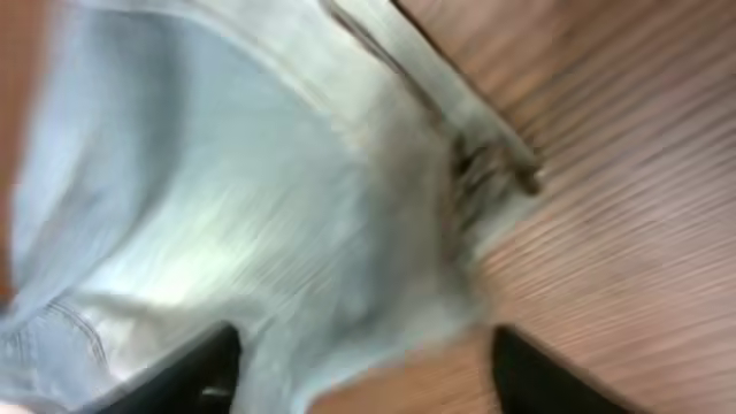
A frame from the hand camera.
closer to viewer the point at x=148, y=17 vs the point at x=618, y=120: point at x=618, y=120
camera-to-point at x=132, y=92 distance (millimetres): 191
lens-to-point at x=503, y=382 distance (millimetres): 87
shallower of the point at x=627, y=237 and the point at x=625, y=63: point at x=625, y=63
